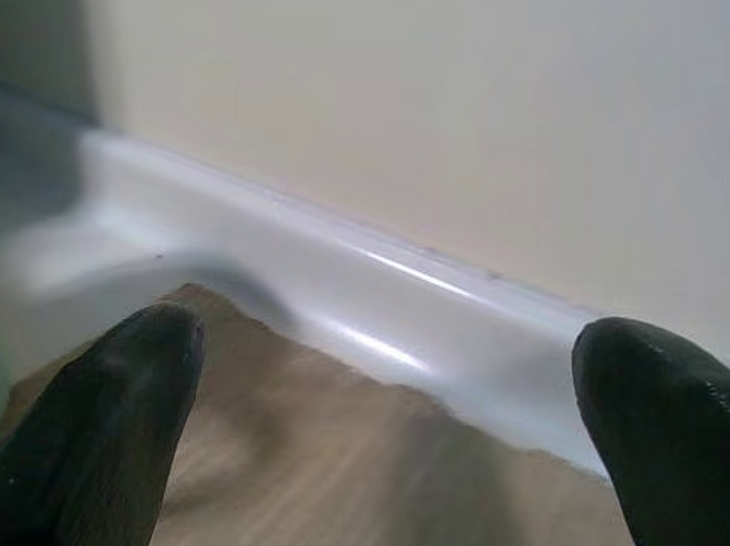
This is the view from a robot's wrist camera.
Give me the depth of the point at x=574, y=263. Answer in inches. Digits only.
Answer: 6.5
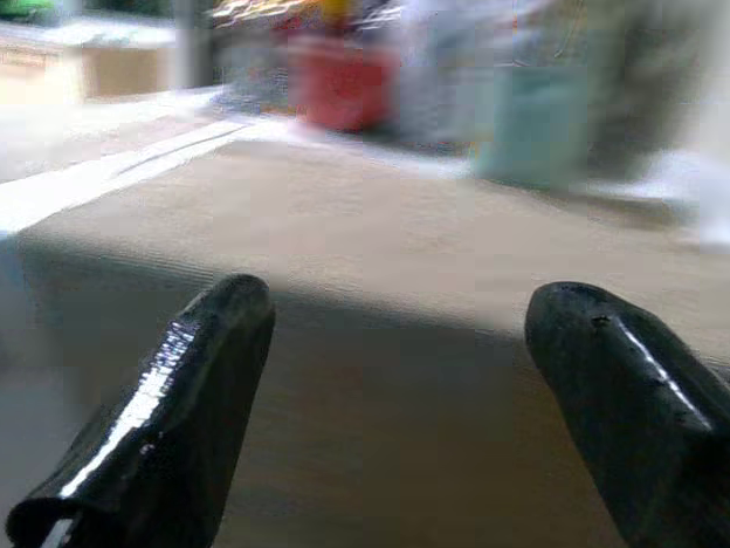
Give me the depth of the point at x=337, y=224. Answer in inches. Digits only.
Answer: 9.1
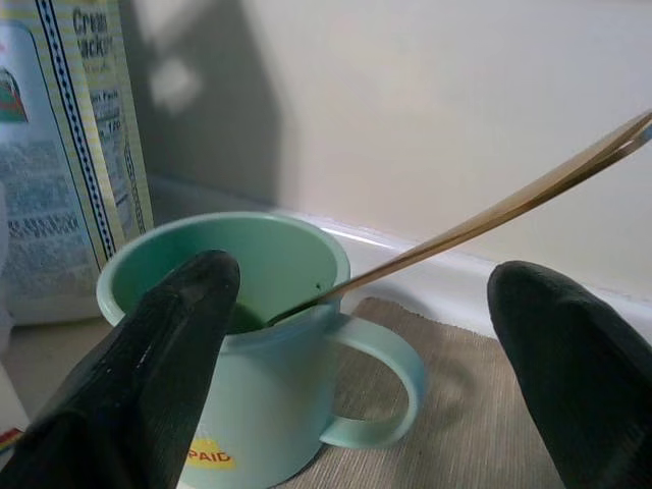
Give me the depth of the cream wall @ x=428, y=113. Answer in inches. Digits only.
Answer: 8.6
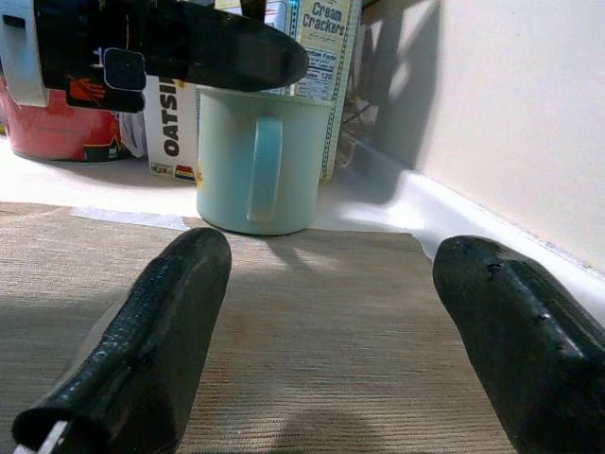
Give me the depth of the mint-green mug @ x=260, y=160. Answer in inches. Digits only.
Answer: 7.1
